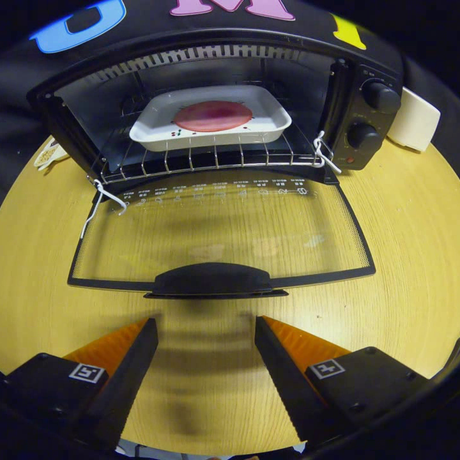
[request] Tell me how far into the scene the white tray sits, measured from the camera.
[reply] 0.185 m
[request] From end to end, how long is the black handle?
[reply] 0.093 m
